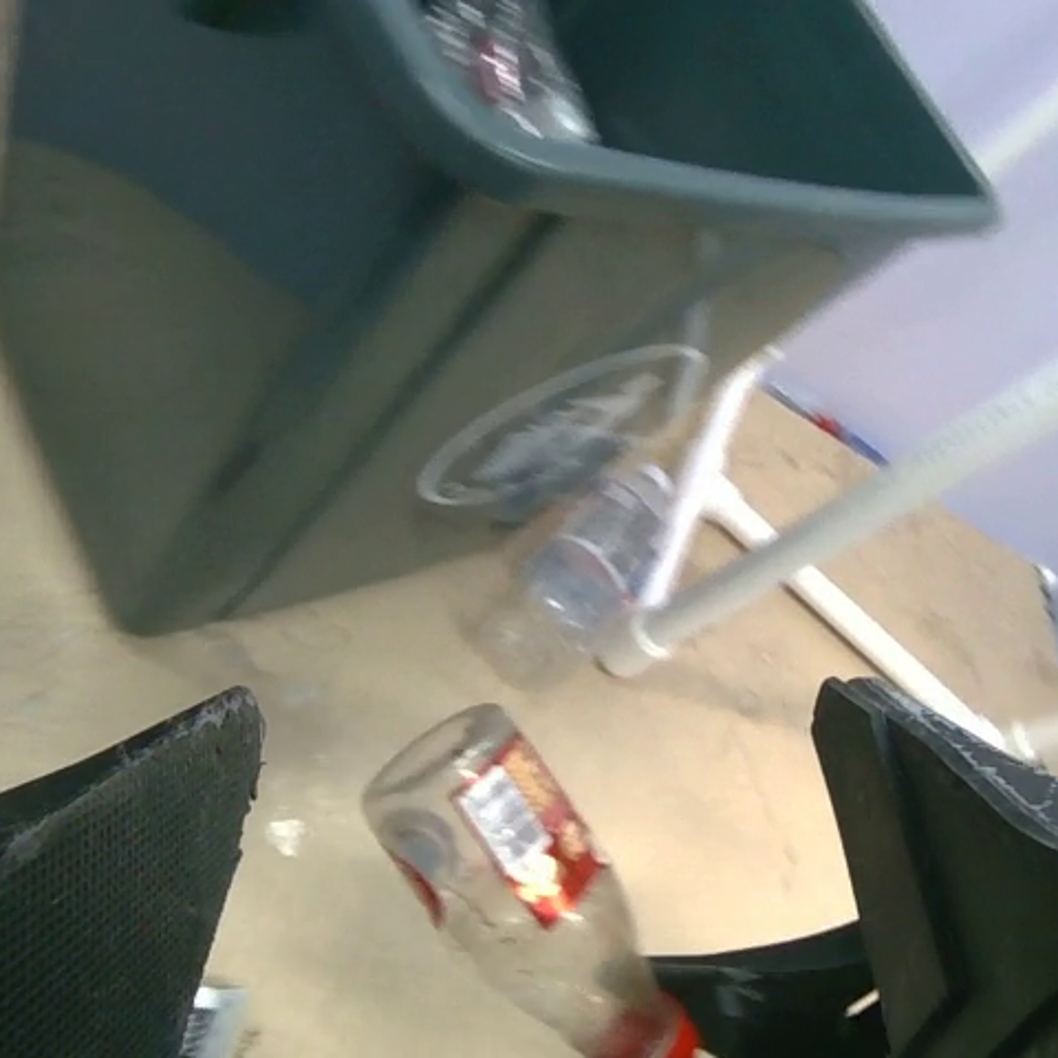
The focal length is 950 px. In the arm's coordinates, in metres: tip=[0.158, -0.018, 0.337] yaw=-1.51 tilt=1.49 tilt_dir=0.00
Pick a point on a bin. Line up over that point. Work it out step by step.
Bin: pixel (362, 307)
Spot straight below the gripper: (99, 1007)
Error right in the picture ≈ -0.029 m (measured in the arm's xy plane; from this camera angle, the point appears right of the landing spot)
Error up in the picture ≈ 0.122 m
Picture right, in the arm's axes = (cos(yaw), sin(yaw)) = (cos(-1.51), sin(-1.51)) = (0.061, -0.998)
Picture up, in the arm's axes = (-sin(yaw), cos(yaw)) = (0.998, 0.061)
Move = error right * picture right + error up * picture up = -0.029 * (0.061, -0.998) + 0.122 * (0.998, 0.061) = (0.120, 0.036) m
New position = tip + move = (0.158, -0.018) + (0.120, 0.036) = (0.278, 0.018) m
Length of the move = sqrt(0.120^2 + 0.036^2) = 0.125 m
Lined up to begin with (within 0.02 m)? 0.125 >= 0.02, so no
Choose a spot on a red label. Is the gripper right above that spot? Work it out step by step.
Red label: pixel (525, 821)
Spot straight below the gripper: (99, 1007)
Error right in the picture ≈ 0.077 m
Error up in the picture ≈ 0.035 m
Picture right, in the arm's axes = (cos(yaw), sin(yaw)) = (cos(-1.51), sin(-1.51)) = (0.061, -0.998)
Picture up, in the arm's axes = (-sin(yaw), cos(yaw)) = (0.998, 0.061)
Move = error right * picture right + error up * picture up = 0.077 * (0.061, -0.998) + 0.035 * (0.998, 0.061) = (0.040, -0.075) m
New position = tip + move = (0.158, -0.018) + (0.040, -0.075) = (0.198, -0.093) m
Length of the move = sqrt(0.040^2 + (-0.075)^2) = 0.085 m
Lined up (within 0.02 m)? 0.085 >= 0.02, so no
